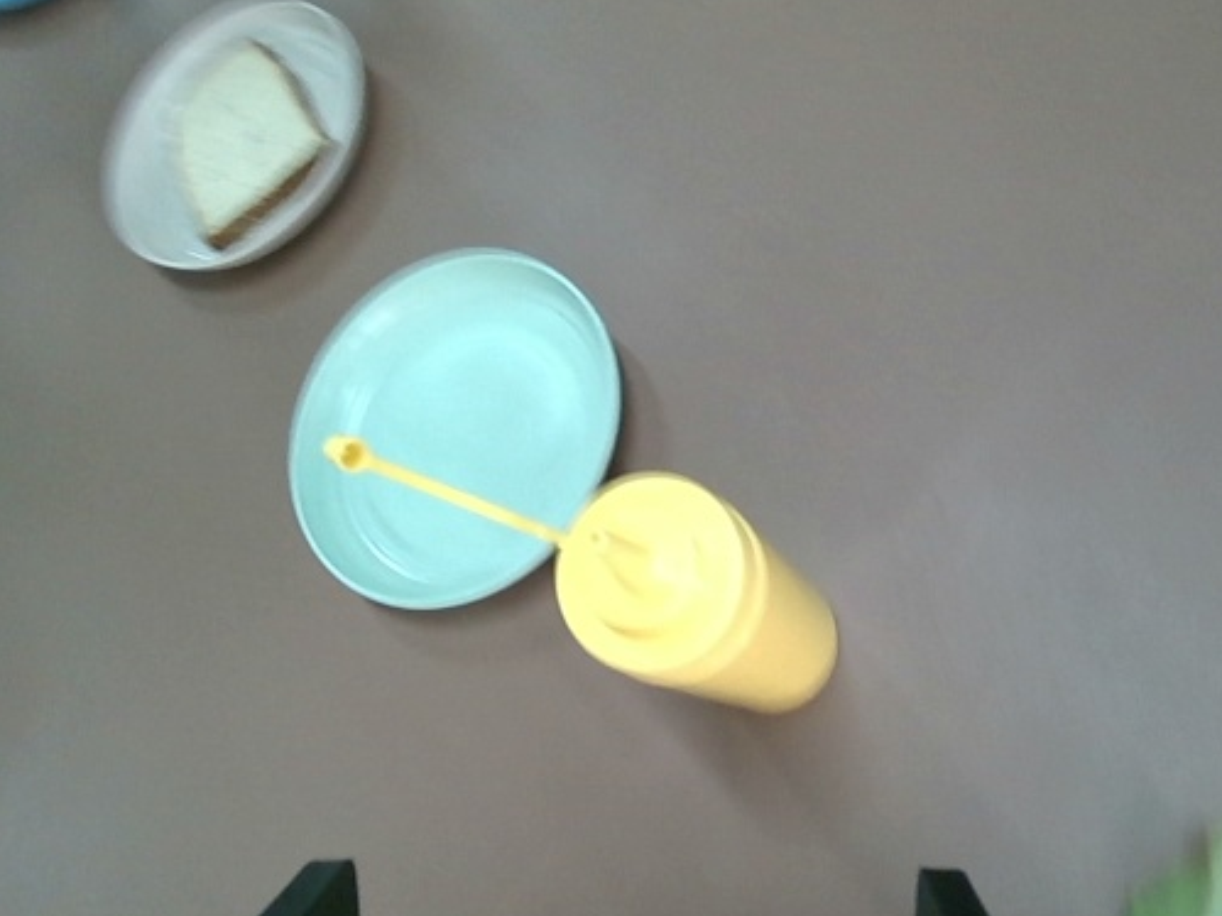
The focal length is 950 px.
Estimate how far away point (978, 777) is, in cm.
40.1
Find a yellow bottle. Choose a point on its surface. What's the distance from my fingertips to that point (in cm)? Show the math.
Where the fingertips would meet: at (646, 890), depth ≈ 16.4 cm
Yellow bottle: at (672, 591), depth ≈ 27.7 cm
Ahead = object depth - fingertip depth = 27.7 - 16.4 = 11.3 cm
Right of the fingertips ≈ 0.0 cm
Down from the fingertips ≈ -4.6 cm
Total distance = √(ahead² + right² + down²) = √(11.3² + 0.0² + (-4.6)²) = 12.2 cm
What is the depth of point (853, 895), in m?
0.405
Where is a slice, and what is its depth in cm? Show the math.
Position in the image: (253, 138)
Edges: (184, 187), (299, 89)
Apparent size = √((299 - 184)² + (187 - 89)²) = 151 px
True size ≈ 10.2 cm
Depth = focal length · true size / apparent size = 950 · 10.2 / 151 = 64.2 cm
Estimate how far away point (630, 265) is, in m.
0.520
